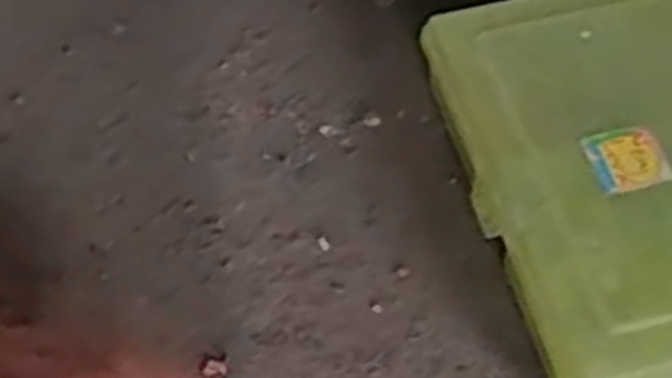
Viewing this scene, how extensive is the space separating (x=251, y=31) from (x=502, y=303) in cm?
16.8

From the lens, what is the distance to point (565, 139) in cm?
39.4

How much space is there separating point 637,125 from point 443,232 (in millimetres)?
83

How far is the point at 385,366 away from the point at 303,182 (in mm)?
88

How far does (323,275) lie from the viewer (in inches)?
16.20

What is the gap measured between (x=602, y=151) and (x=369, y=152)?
0.333ft

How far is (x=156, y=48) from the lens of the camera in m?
0.475

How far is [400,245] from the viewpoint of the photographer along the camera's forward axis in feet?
1.375

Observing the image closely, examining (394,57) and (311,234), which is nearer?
(311,234)

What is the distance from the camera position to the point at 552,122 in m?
0.398

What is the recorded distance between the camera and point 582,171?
38.6 centimetres

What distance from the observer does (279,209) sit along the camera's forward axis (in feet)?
1.395

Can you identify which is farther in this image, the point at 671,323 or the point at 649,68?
the point at 649,68

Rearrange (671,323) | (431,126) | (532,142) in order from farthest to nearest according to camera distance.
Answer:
(431,126)
(532,142)
(671,323)

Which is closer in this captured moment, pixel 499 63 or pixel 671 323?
pixel 671 323

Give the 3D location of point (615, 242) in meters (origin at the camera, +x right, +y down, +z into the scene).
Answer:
(0.093, 0.018, 0.367)

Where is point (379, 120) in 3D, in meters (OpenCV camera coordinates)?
(0.018, -0.028, 0.459)

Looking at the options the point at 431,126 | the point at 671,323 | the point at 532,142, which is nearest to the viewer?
the point at 671,323

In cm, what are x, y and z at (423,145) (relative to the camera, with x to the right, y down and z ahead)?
(3.6, -1.8, 45.2)

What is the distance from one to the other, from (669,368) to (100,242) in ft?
0.691

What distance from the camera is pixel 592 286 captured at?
1.174ft

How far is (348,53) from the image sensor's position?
0.485 meters

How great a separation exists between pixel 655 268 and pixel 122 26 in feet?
0.817
